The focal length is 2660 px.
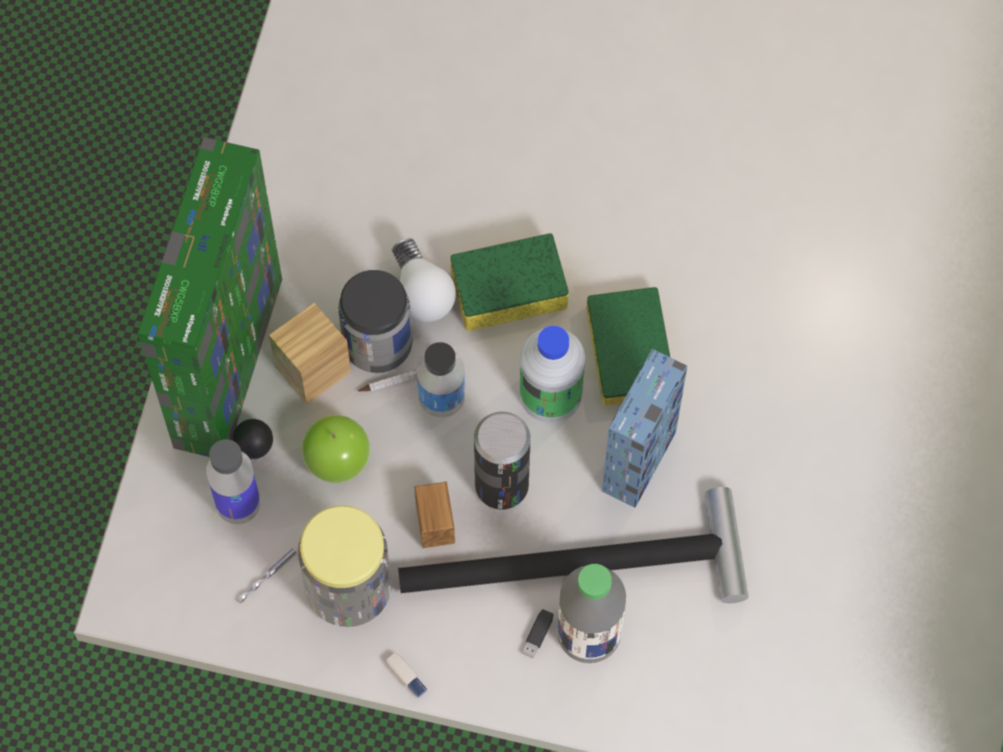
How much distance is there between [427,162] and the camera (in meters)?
2.74

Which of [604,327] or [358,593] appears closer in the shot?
[358,593]

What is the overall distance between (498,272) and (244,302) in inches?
10.77

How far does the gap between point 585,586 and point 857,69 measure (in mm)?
707

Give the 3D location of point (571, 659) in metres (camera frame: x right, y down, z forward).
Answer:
(0.067, 0.271, 2.536)

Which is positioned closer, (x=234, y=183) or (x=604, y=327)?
(x=234, y=183)

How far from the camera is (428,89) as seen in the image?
9.096ft

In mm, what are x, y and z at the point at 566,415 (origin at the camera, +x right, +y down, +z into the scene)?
(64, 39, 2622)

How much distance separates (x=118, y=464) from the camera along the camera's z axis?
335.8cm

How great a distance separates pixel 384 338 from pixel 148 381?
2.955 ft

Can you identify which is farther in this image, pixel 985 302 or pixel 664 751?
pixel 985 302

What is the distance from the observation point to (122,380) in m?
3.40

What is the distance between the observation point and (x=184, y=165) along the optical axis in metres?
3.52

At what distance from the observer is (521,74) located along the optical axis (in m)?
2.78

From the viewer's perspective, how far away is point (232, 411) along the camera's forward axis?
2.59 m

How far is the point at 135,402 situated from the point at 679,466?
1.01m

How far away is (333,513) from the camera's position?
2.46 m
